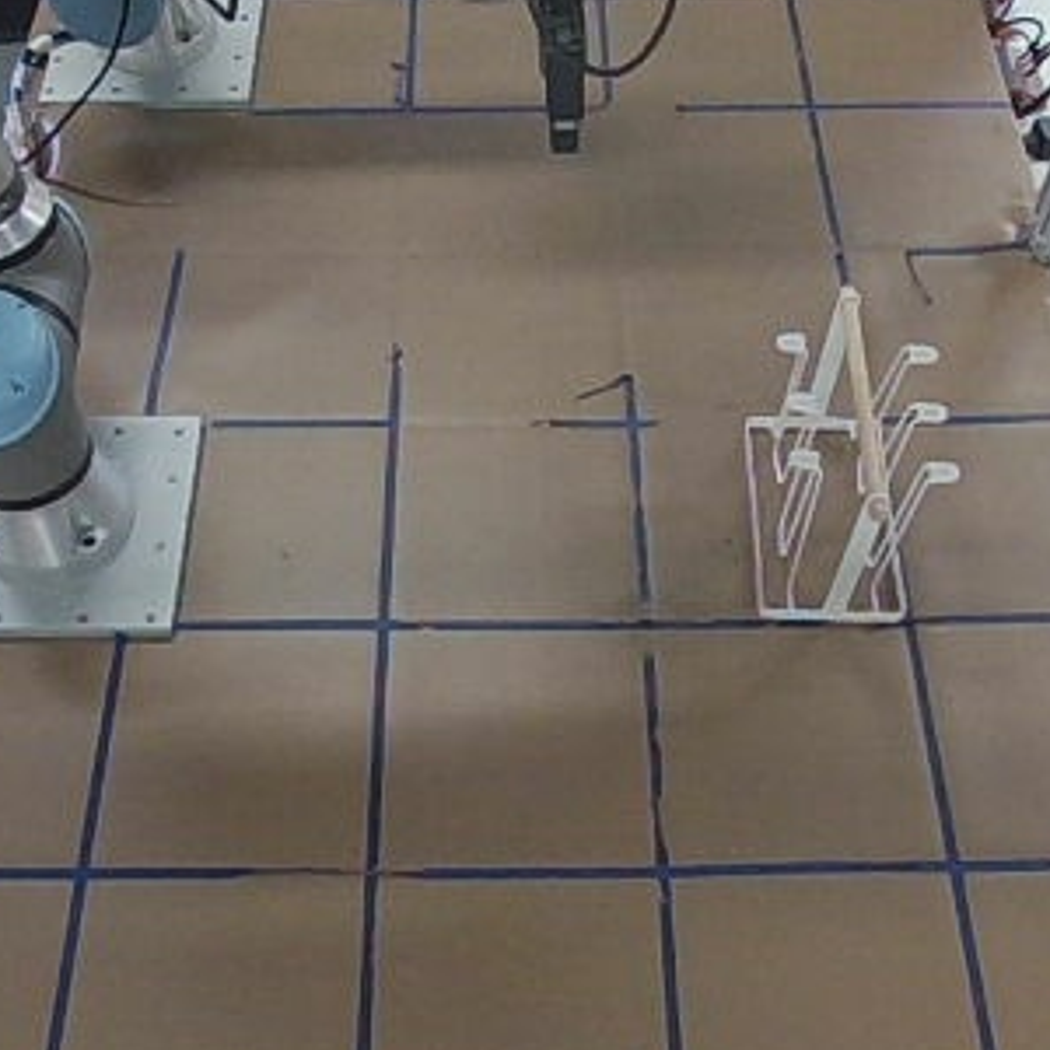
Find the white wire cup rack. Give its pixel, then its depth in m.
(838, 488), 1.234 m
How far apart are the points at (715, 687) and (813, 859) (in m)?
0.177
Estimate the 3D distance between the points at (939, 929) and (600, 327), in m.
0.704
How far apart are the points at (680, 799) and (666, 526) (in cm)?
28.5
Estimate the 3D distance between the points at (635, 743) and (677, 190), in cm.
70.9
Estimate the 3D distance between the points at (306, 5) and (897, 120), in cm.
75.1
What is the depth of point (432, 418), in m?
1.305
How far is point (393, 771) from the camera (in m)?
1.109
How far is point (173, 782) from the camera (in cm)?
110.9
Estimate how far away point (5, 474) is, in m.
1.083
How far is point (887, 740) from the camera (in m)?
1.119
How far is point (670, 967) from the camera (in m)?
1.024
